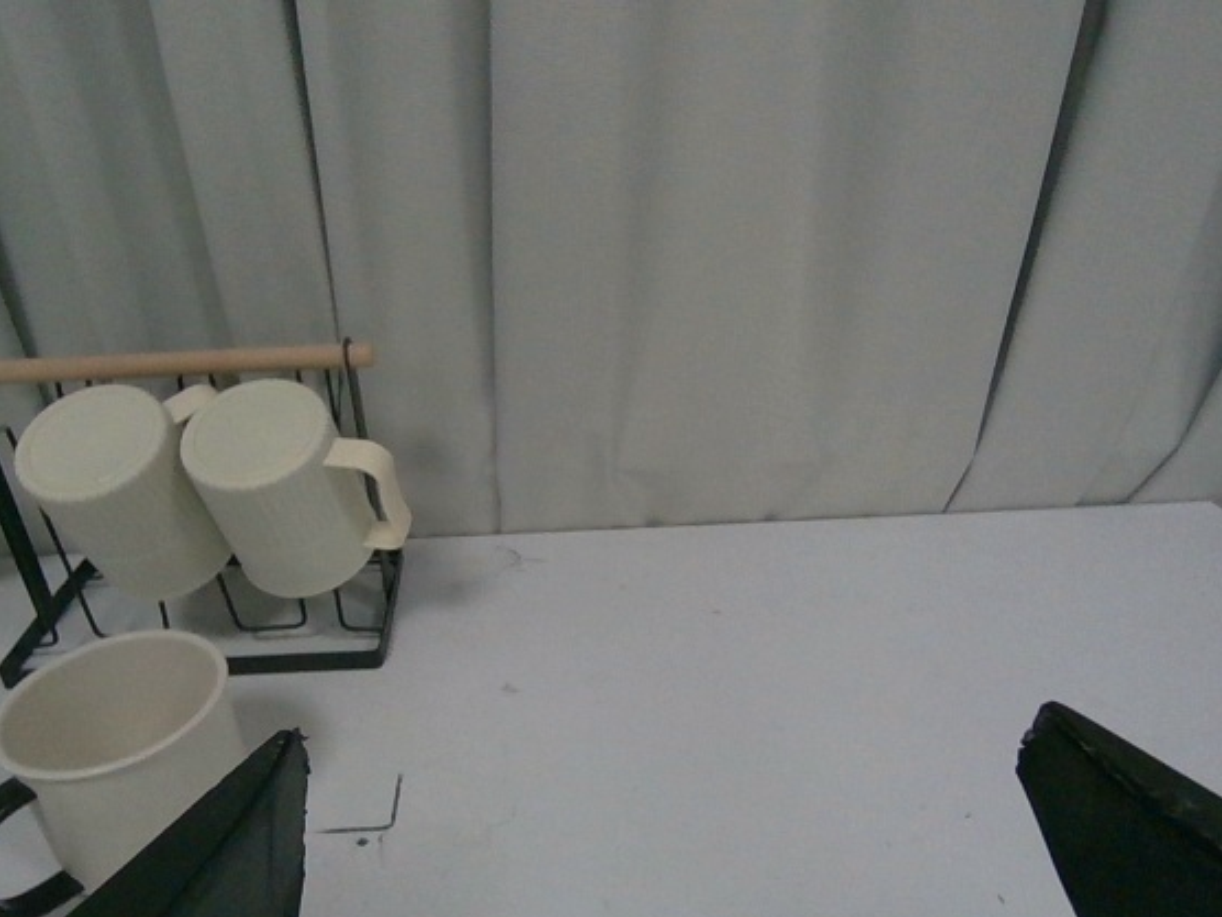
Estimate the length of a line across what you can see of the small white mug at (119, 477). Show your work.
True size ≈ 11.3 cm
Endpoints: (109, 386), (132, 594)
Size in the image = sqrt((132 - 109)^2 + (594 - 386)^2) = 209 px
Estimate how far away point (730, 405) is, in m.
0.594
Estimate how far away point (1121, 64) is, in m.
0.473
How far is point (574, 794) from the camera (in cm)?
43.8
